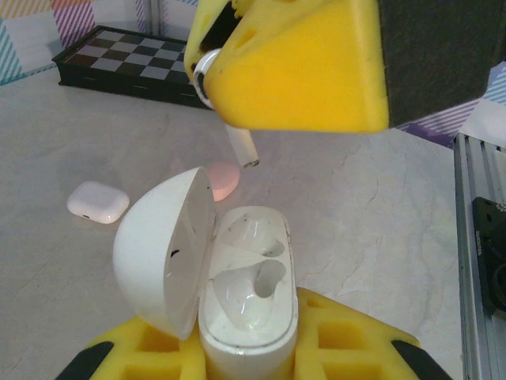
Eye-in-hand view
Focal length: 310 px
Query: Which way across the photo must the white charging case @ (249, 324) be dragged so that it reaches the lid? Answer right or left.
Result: left
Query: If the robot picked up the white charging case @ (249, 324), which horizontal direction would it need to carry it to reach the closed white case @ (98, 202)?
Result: left
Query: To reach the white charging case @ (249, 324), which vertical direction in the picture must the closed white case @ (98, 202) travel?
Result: down
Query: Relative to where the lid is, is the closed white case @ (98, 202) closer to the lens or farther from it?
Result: farther
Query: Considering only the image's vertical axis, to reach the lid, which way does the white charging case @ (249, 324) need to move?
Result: up
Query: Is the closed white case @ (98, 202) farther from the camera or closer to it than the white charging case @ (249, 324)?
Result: farther
